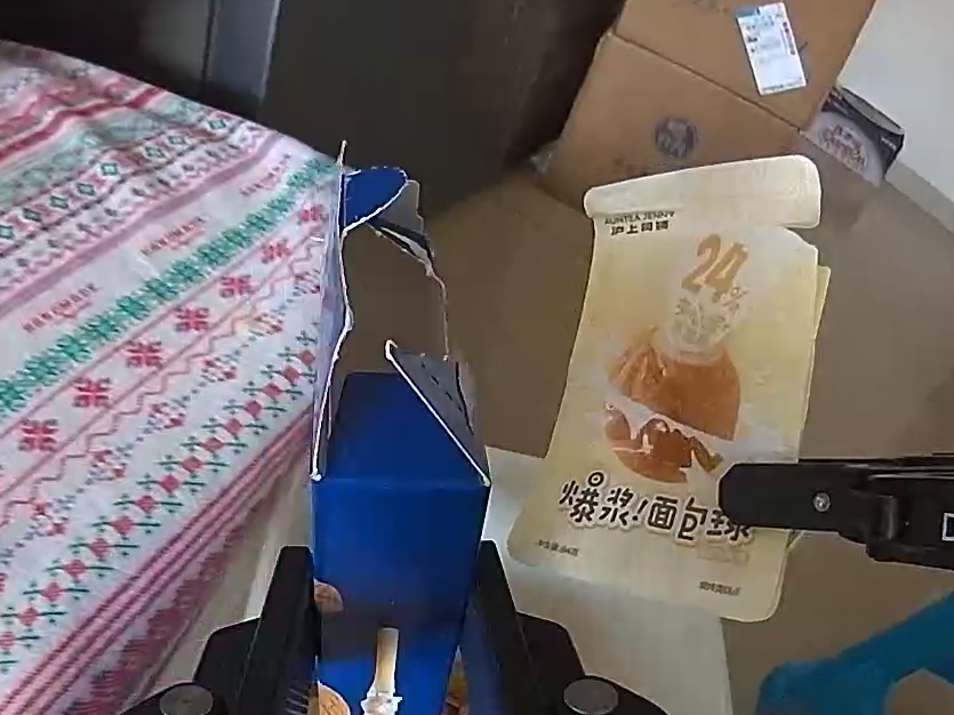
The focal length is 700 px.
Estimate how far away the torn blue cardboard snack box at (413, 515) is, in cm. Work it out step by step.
True size ~ 2.4 cm
Opposite edges: (311, 511), (483, 519)
Apparent size = sqrt((483 - 311)**2 + (519 - 511)**2) = 172 px
Depth = focal length * true size / apparent size = 700 * 2.4 / 172 = 9.8 cm
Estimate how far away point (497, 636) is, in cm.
9.0
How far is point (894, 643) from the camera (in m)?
0.437
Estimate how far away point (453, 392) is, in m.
0.106
